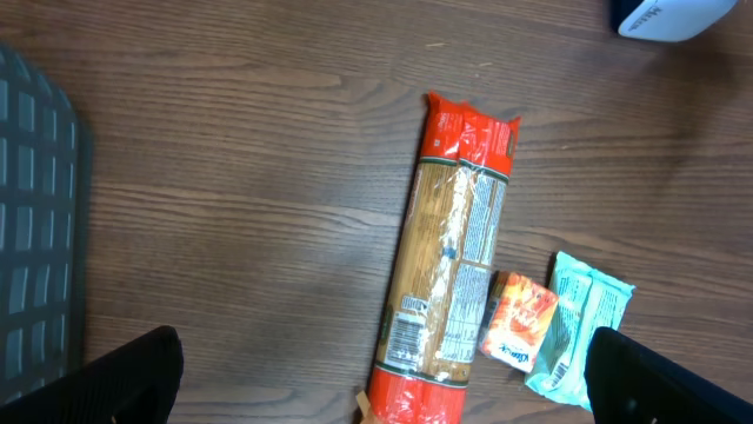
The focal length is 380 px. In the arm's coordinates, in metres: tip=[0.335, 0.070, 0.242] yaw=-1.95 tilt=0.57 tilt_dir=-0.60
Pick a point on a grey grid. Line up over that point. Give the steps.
Grey grid: at (38, 117)
Where the gripper would land: (339, 278)
Offset right in the image ≈ -0.204 m
Offset up in the image ≈ 0.111 m
Image right, in the arm's axes = (cos(yaw), sin(yaw)) = (cos(-1.95), sin(-1.95)) = (-0.370, -0.929)
Image up, in the arm's axes = (-sin(yaw), cos(yaw)) = (0.929, -0.370)
Move = offset right × image right + offset up × image up = -0.204 × (-0.370, -0.929) + 0.111 × (0.929, -0.370) = (0.179, 0.148) m
Goal = tip + move = (0.335, 0.070) + (0.179, 0.148) = (0.514, 0.218) m
Distance to move = √(0.179² + 0.148²) = 0.232 m
Lined up before moving (within 0.02 m)? 0.232 ≥ 0.02, so no
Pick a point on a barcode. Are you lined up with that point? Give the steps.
Barcode: at (404, 346)
Where the gripper would land: (339, 278)
Offset right in the image ≈ 0.052 m
Offset up in the image ≈ -0.053 m
Image right, in the arm's axes = (cos(yaw), sin(yaw)) = (cos(-1.95), sin(-1.95)) = (-0.370, -0.929)
Image up, in the arm's axes = (-sin(yaw), cos(yaw)) = (0.929, -0.370)
Move = offset right × image right + offset up × image up = 0.052 × (-0.370, -0.929) + (-0.053) × (0.929, -0.370) = (-0.068, -0.029) m
Goal = tip + move = (0.335, 0.070) + (-0.068, -0.029) = (0.267, 0.041) m
Distance to move = √((-0.068)² + (-0.029)²) = 0.074 m
Lined up (within 0.02 m)? 0.074 ≥ 0.02, so no
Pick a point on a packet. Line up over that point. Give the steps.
Packet: at (594, 295)
Where the gripper would land: (339, 278)
Offset right in the image ≈ 0.233 m
Offset up in the image ≈ -0.014 m
Image right, in the arm's axes = (cos(yaw), sin(yaw)) = (cos(-1.95), sin(-1.95)) = (-0.370, -0.929)
Image up, in the arm's axes = (-sin(yaw), cos(yaw)) = (0.929, -0.370)
Move = offset right × image right + offset up × image up = 0.233 × (-0.370, -0.929) + (-0.014) × (0.929, -0.370) = (-0.099, -0.211) m
Goal = tip + move = (0.335, 0.070) + (-0.099, -0.211) = (0.236, -0.141) m
Distance to move = √((-0.099)² + (-0.211)²) = 0.233 m
Lined up before moving (within 0.02 m)? 0.233 ≥ 0.02, so no
